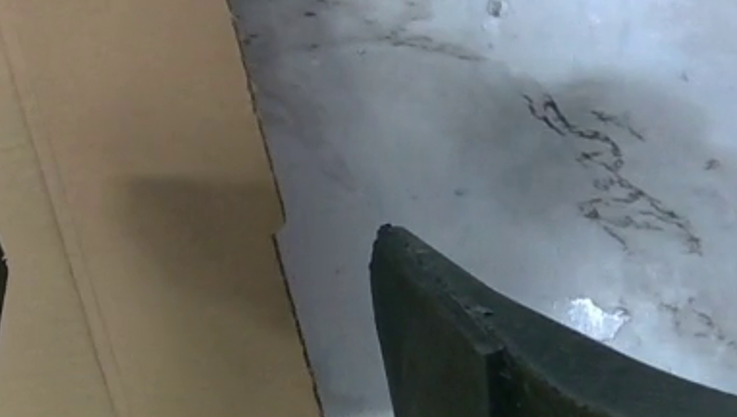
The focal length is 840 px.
### Say the depth of pixel 64,263.
Options: 19 centimeters | 28 centimeters
19 centimeters

### Is pixel 222,188 nearer than 30 centimeters to the camera or not?
Options: No | Yes
Yes

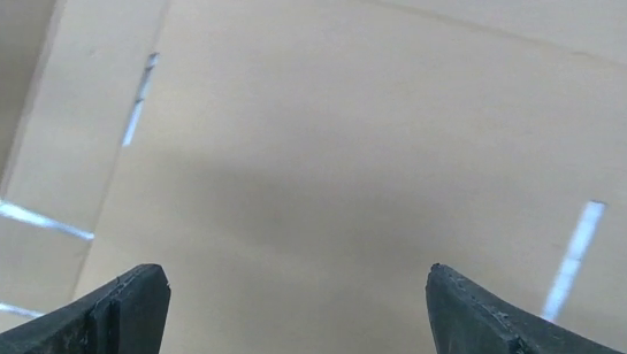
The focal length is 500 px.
### Say the depth of pixel 96,268.
Options: 97 centimeters | 31 centimeters | 17 centimeters | 55 centimeters
31 centimeters

### Is pixel 201,18 nearer than 10 centimeters to the camera or not?
Options: Yes | No
No

